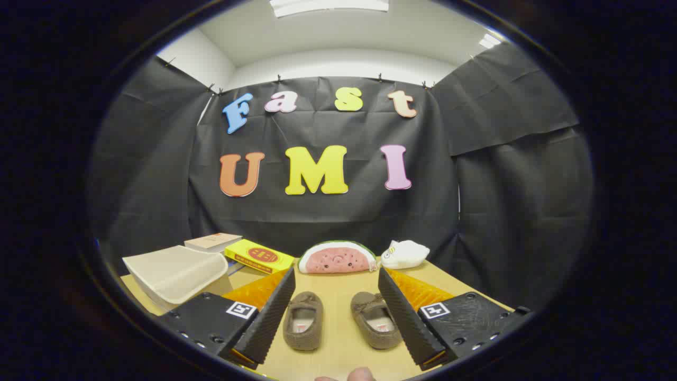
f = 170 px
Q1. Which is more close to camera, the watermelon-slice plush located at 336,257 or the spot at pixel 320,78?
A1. Looks like the watermelon-slice plush located at 336,257.

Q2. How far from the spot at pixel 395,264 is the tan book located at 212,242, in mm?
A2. It comes to 773 millimeters.

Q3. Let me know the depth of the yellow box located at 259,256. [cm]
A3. 56.3 centimeters or so.

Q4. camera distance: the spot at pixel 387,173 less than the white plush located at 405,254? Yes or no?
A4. No

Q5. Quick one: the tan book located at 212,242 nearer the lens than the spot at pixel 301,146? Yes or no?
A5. Yes

